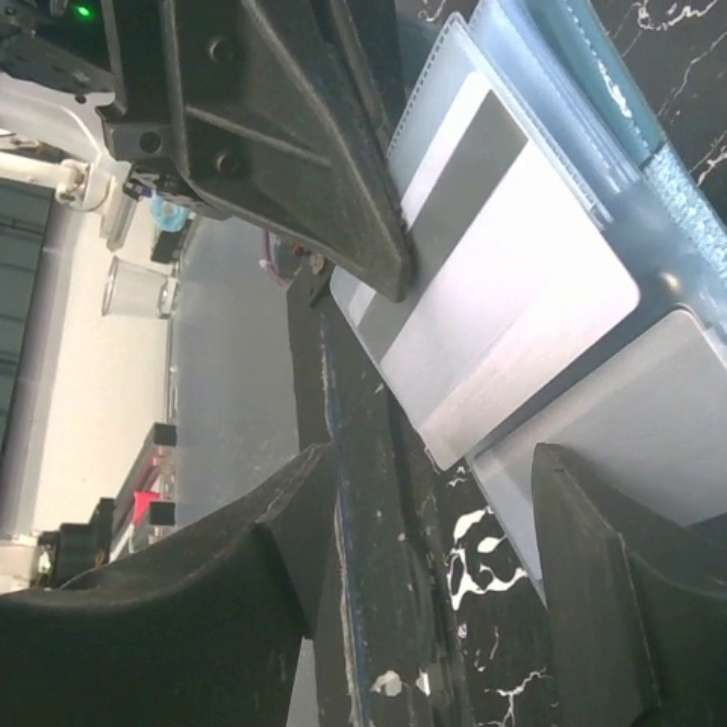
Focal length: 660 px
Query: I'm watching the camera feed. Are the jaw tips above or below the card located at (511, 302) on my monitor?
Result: Below
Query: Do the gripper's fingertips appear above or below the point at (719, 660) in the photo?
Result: Above
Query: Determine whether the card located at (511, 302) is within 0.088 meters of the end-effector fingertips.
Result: Yes
